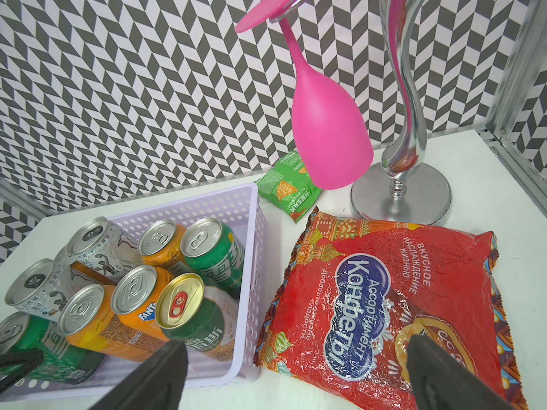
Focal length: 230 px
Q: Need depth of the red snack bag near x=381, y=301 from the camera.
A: 23.7 centimeters
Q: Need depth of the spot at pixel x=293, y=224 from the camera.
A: 40.0 centimeters
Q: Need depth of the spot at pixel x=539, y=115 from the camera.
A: 35.4 centimeters
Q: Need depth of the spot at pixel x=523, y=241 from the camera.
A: 27.7 centimeters
